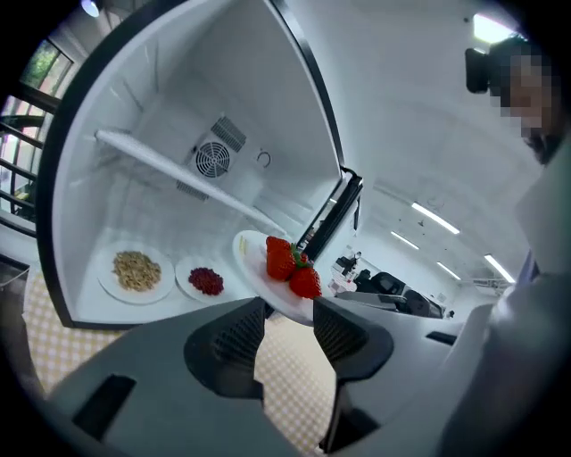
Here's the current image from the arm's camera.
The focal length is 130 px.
Looking through the camera, the spot at pixel column 321, row 175 is about 33.2 centimeters away.
Looking through the camera, the spot at pixel column 402, row 272 is about 415.0 centimeters away.
Looking through the camera, the spot at pixel column 376, row 289 is about 100.9 centimeters away.
Looking through the camera, the spot at pixel column 255, row 156 is about 35.0 centimeters away.
Looking through the camera, the spot at pixel column 162, row 240 is about 27.3 centimeters away.
Looking through the camera, the spot at pixel column 191, row 236 is about 33.4 centimeters away.
The distance from the camera to the spot at pixel column 166, row 213 is 25.7 centimeters.
